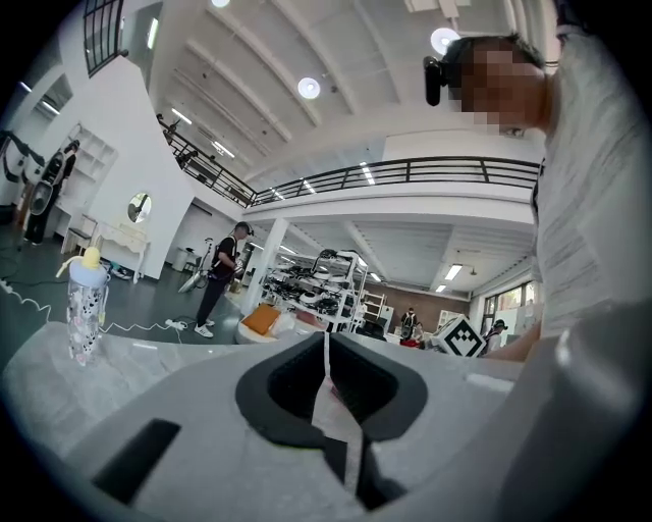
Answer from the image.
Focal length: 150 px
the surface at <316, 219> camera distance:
300.2 centimetres
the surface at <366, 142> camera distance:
360.4 centimetres
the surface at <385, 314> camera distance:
563.8 centimetres
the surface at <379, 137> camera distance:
328.0 centimetres
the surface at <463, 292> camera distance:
462.6 centimetres
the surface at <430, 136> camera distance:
240.0 centimetres
